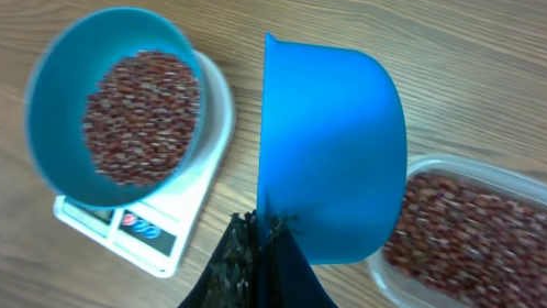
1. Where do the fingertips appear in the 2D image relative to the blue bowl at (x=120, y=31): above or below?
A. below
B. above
A
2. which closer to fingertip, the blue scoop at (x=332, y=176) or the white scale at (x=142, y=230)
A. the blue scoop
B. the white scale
A
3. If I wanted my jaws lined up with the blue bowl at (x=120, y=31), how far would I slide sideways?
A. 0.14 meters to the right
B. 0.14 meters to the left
B
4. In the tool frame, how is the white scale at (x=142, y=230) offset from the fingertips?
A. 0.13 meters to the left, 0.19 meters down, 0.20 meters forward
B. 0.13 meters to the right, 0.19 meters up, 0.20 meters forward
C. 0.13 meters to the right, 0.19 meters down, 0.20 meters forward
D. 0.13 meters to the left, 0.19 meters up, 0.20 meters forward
A
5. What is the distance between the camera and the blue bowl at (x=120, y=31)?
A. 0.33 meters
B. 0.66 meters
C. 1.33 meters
A
